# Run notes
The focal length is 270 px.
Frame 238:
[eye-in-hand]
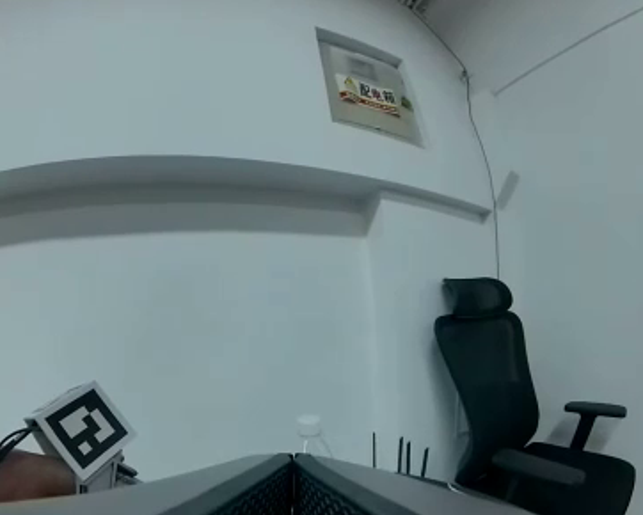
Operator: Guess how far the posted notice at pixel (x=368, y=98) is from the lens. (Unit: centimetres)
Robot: 107
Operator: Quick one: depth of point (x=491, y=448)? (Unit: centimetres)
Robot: 67
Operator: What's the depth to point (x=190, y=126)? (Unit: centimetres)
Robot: 67
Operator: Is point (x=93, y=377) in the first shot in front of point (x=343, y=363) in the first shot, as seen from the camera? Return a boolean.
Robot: True
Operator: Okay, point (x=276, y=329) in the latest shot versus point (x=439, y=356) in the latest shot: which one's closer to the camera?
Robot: point (x=276, y=329) in the latest shot
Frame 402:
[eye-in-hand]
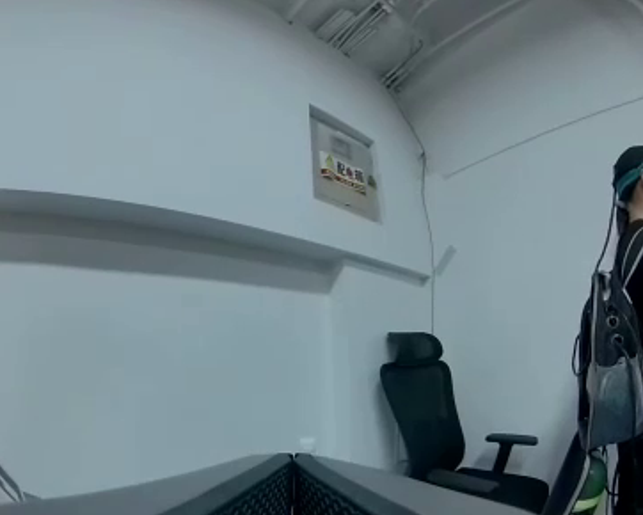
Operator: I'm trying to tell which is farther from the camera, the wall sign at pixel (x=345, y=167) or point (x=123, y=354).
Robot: wall sign at pixel (x=345, y=167)
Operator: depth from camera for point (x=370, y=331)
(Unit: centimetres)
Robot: 115
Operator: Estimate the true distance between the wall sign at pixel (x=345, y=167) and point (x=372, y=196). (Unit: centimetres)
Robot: 20
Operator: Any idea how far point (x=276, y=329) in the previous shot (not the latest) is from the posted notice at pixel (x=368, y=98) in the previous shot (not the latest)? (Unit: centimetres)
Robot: 98
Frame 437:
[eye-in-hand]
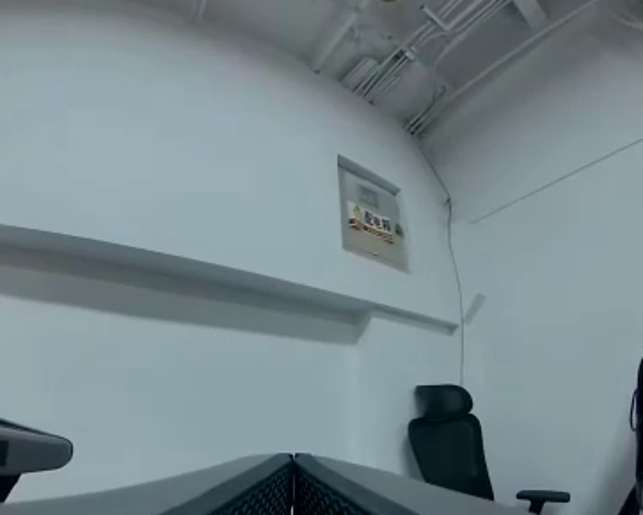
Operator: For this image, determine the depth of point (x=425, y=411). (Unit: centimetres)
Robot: 95
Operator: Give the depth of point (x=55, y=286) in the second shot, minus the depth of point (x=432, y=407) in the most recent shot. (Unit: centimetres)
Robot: -40
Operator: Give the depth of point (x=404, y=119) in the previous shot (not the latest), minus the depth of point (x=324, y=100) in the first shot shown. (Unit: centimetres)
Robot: 103
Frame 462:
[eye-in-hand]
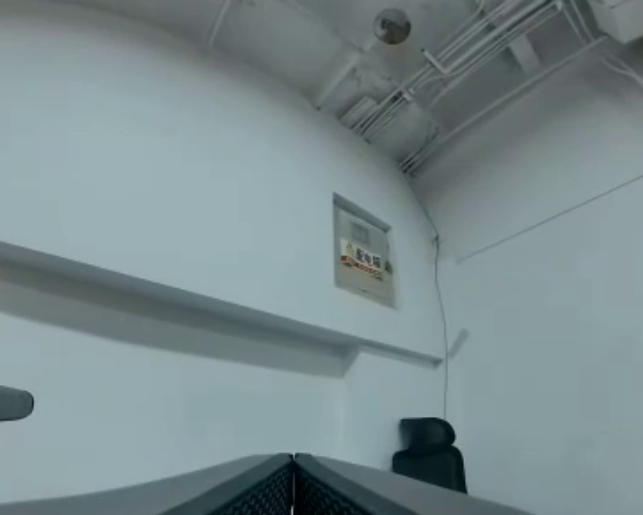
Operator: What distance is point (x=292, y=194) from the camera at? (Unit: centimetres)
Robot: 119
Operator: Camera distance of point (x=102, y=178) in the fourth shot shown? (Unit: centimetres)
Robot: 70
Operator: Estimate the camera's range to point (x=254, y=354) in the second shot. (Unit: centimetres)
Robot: 89
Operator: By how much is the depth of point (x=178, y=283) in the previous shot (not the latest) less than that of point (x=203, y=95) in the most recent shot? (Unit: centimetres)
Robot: 36
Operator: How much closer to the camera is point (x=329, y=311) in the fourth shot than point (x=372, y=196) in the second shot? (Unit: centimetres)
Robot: 41
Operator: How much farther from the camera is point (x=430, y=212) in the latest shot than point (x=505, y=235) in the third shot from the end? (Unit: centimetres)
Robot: 68
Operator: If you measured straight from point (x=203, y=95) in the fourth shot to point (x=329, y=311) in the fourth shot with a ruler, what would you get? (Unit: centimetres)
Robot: 116
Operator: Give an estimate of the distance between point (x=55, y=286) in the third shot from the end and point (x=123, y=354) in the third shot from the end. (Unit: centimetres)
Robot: 29
